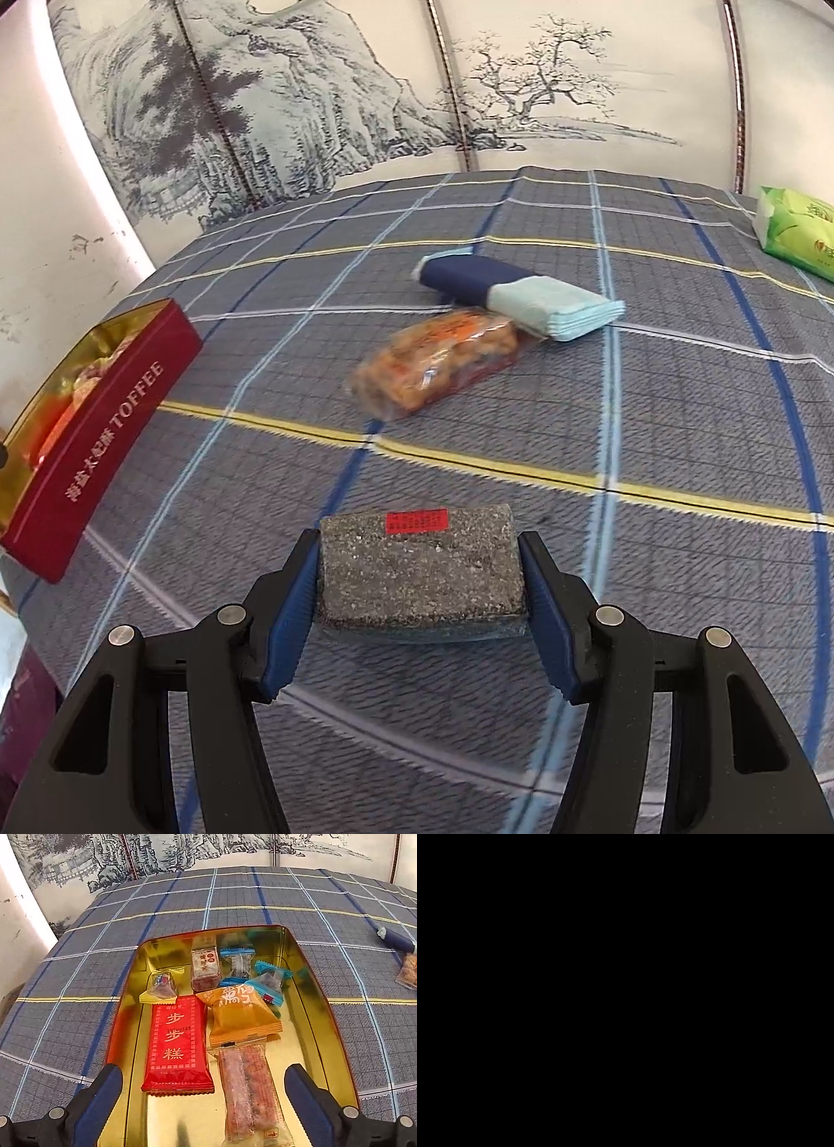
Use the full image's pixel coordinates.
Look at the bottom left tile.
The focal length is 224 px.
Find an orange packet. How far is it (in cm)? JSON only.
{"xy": [241, 1012], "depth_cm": 19.6}
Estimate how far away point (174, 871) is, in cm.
68.0
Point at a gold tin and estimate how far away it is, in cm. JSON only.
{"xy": [313, 991], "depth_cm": 18.6}
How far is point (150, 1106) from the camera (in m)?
0.179
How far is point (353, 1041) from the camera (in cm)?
18.7
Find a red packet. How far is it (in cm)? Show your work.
Pixel: (177, 1045)
Edges: (147, 1050), (205, 1043)
Span in the image = sqrt((205 - 147)**2 + (1050 - 1043)**2) = 58 px
Actual span ~ 5.3 cm
Distance from the camera = focal length * actual span / span in the image = 224 * 5.3 / 58 = 20.5 cm
